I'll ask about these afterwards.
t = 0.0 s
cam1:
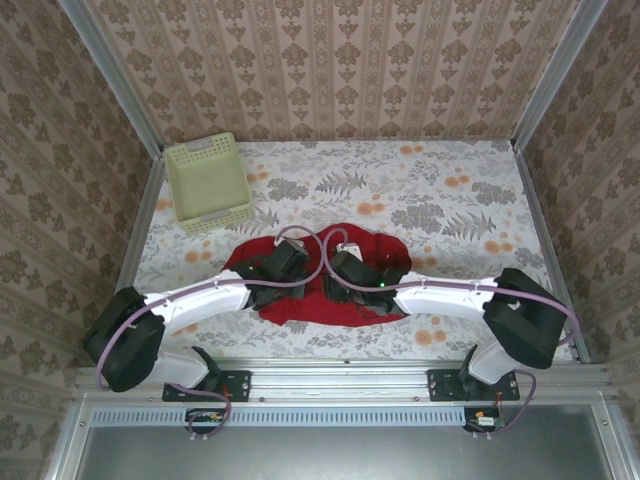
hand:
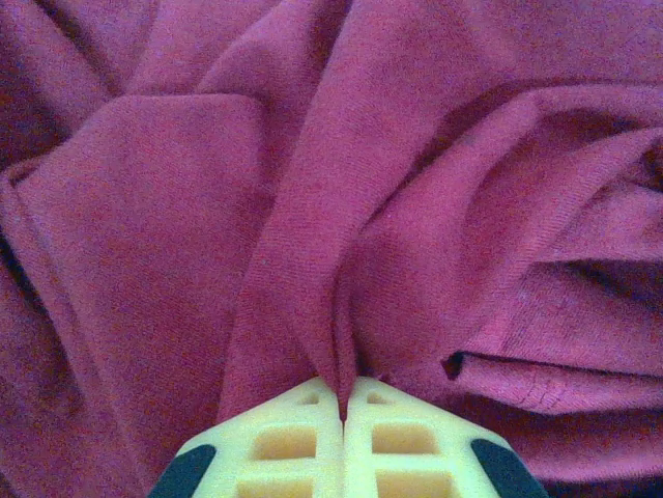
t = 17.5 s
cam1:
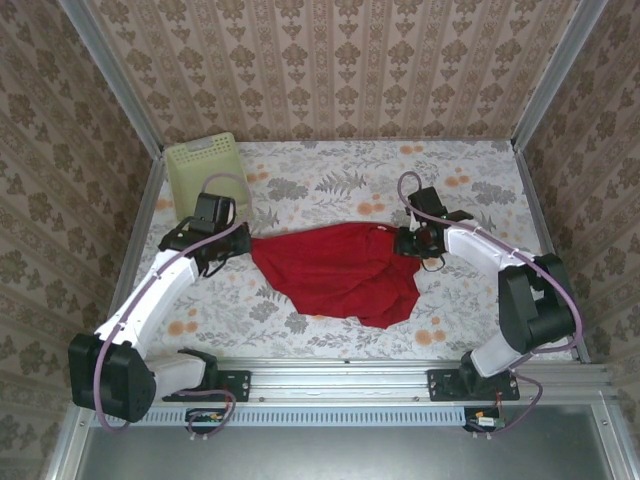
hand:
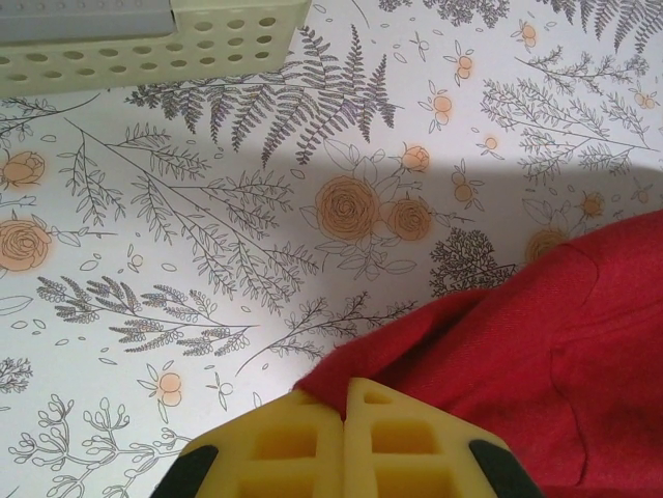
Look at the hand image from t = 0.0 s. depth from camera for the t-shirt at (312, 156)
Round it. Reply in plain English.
Around 8 centimetres.

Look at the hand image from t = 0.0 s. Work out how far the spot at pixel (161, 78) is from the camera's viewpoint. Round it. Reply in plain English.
Approximately 11 centimetres.

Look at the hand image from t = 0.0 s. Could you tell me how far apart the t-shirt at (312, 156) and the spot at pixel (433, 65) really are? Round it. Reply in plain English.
The distance is about 4 centimetres.

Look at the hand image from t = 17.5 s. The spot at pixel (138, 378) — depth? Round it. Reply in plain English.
It's about 21 centimetres away.

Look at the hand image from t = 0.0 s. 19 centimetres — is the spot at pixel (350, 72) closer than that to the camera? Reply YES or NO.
YES

